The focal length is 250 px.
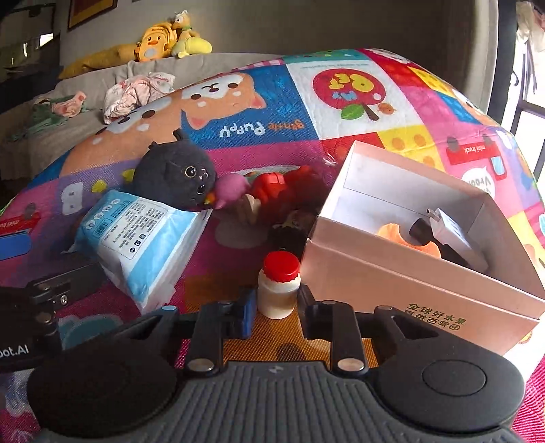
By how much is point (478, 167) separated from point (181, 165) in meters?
0.457

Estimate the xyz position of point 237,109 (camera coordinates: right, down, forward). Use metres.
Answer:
(-0.058, -0.180, 0.347)

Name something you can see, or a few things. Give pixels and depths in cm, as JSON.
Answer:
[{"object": "packet", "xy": [143, 245], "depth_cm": 15.4}, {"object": "pink toy", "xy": [231, 189], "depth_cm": 24.1}, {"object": "open pinkish cardboard box", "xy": [418, 289], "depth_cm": 12.7}, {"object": "dark grey plush cat", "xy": [177, 179], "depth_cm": 20.7}, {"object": "colourful cartoon play mat", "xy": [340, 102], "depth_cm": 37.1}, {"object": "red toy", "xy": [275, 189], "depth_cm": 22.4}]

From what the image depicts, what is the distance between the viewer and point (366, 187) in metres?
0.301

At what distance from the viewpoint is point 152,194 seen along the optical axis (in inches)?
8.28

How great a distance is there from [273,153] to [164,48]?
1.269m

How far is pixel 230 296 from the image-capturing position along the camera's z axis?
0.574 ft

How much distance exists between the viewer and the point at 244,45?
1012mm

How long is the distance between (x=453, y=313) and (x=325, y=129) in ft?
1.011

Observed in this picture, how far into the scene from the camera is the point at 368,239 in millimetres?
129

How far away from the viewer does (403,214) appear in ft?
0.926

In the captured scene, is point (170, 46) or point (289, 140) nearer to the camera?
point (289, 140)

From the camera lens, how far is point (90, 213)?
0.543ft

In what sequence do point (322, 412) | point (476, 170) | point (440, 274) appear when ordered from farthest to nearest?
1. point (476, 170)
2. point (440, 274)
3. point (322, 412)

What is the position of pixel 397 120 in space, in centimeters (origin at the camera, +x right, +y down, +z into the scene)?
(19.8, -17.8, 35.5)

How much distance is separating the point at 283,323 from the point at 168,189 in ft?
0.485

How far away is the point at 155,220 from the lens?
16.8 cm

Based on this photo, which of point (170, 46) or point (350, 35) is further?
point (170, 46)
